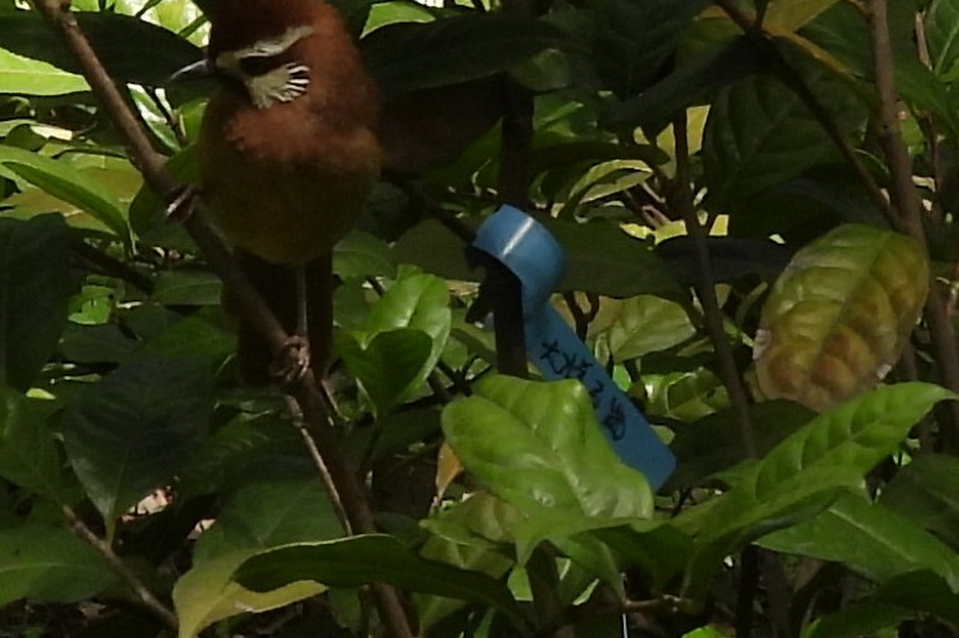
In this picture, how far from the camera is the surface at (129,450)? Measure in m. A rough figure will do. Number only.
1.3
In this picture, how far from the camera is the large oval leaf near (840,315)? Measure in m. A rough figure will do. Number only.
1.3
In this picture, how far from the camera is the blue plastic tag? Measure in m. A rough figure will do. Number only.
1.3
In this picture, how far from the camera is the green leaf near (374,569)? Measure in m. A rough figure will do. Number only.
1.2
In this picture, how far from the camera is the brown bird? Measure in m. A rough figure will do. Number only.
1.5
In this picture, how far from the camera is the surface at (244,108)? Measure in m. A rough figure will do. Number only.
1.5
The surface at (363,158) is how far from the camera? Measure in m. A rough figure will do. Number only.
1.5
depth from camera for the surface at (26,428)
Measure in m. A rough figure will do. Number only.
1.3
